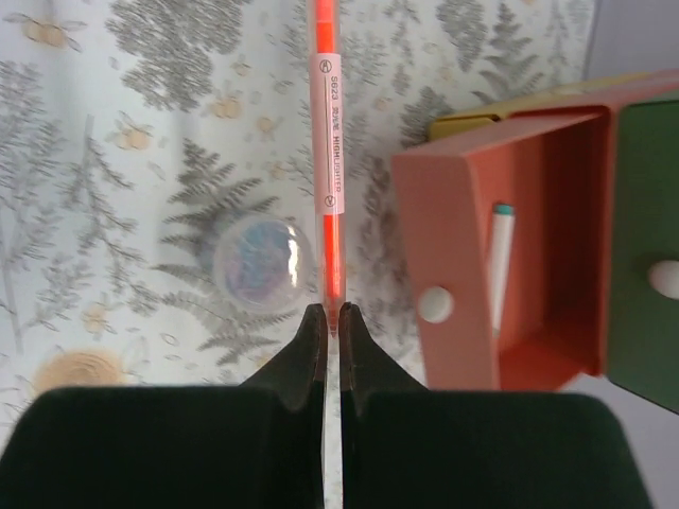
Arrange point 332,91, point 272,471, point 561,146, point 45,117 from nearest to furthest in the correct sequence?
point 272,471, point 332,91, point 45,117, point 561,146

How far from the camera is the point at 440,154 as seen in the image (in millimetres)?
208

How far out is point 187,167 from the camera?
259 millimetres

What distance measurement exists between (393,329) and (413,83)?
0.692 ft

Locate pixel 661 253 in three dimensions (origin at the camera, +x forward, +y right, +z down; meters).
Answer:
(0.229, 0.179, -0.003)

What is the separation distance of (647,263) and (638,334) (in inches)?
1.96

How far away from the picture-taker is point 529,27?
385 millimetres

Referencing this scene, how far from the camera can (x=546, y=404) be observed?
0.03 meters

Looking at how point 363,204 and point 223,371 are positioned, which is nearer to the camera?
point 223,371

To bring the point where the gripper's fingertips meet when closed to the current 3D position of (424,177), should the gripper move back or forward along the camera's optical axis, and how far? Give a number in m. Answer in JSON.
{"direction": "forward", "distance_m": 0.074}

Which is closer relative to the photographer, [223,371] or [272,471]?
[272,471]

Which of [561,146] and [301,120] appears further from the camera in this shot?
[561,146]

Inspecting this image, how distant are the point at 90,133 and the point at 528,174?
28.7 centimetres

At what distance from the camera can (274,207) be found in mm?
295

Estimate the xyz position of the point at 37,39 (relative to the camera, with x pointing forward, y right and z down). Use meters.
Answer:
(0.209, -0.153, -0.111)

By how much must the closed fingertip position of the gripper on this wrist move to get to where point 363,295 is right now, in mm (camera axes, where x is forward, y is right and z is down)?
(205, 21, 12)

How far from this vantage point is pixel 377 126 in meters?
0.32

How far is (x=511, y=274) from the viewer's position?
1.054 ft

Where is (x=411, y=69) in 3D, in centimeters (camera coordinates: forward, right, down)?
(32.8, 5.6, -15.0)

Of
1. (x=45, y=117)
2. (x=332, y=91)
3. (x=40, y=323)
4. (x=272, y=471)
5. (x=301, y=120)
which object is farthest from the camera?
(x=301, y=120)

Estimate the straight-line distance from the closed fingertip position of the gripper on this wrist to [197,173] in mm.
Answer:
162

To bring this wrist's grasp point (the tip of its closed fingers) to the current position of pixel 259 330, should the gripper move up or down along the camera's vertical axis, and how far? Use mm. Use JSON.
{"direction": "down", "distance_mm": 34}

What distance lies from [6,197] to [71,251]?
4.1 cm

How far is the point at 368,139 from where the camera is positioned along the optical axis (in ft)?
1.06

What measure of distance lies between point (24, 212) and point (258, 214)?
0.13m

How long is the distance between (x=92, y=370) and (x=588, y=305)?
0.39 metres

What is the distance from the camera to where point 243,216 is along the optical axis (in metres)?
0.29
